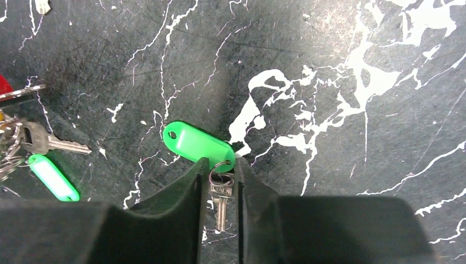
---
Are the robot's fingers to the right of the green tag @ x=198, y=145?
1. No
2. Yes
2
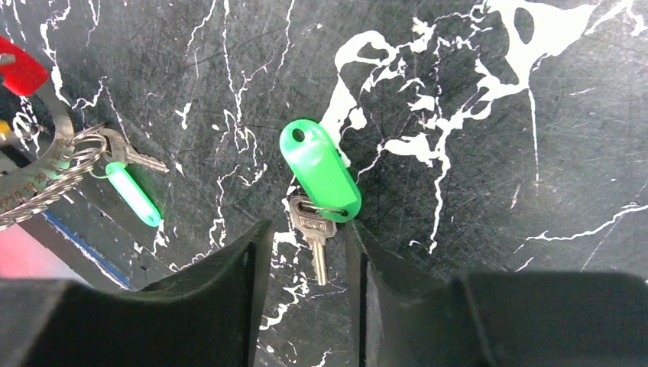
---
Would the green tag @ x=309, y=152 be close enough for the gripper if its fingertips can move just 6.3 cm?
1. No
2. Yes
2
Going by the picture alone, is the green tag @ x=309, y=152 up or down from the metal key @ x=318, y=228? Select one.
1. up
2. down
1
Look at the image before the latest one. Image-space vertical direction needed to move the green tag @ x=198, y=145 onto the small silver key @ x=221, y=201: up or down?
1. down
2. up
1
